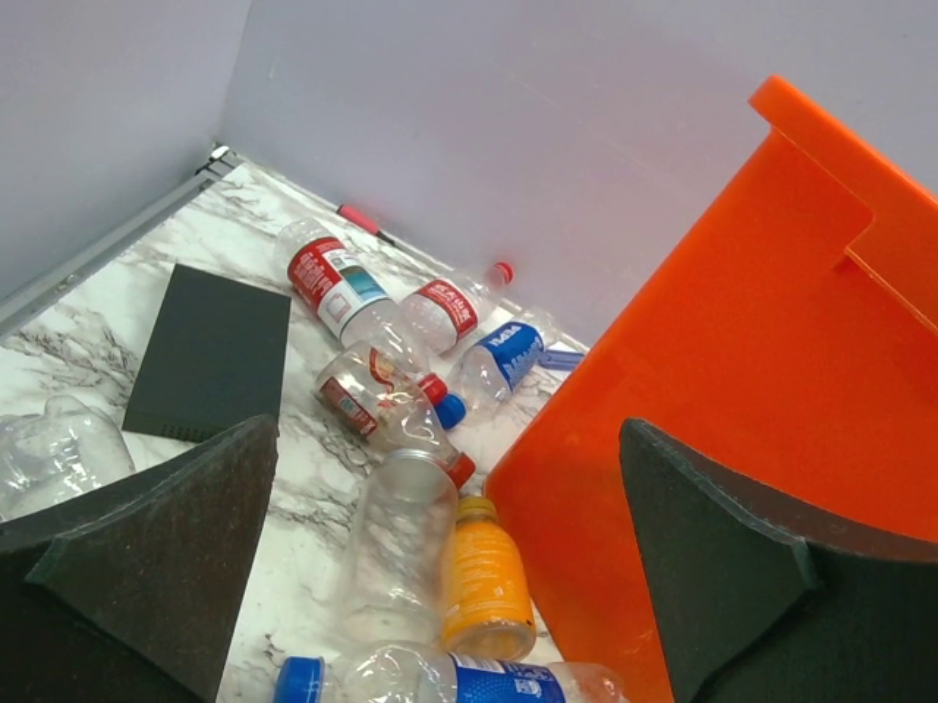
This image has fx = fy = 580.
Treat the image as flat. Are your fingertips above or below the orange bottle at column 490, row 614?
Above.
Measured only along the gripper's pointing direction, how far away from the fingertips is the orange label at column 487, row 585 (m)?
~0.050 metres.
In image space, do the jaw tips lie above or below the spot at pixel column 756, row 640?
Above.
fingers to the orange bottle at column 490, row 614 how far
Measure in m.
~0.266 metres.
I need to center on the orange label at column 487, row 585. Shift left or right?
Right.
